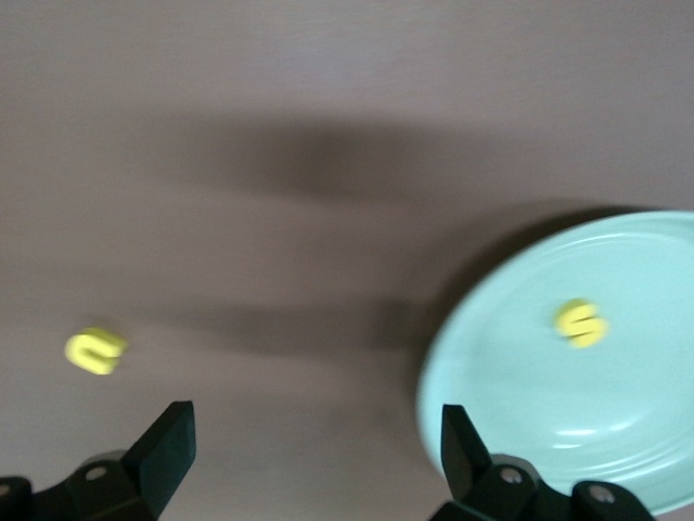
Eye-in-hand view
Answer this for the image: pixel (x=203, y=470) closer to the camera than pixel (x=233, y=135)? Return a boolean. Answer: false
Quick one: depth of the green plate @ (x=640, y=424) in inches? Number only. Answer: 9.7
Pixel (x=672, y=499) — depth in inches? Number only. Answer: 9.7
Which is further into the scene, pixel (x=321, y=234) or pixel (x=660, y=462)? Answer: pixel (x=660, y=462)
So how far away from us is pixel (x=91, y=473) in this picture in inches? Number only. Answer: 4.1
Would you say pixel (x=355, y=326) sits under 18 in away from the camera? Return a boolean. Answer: true
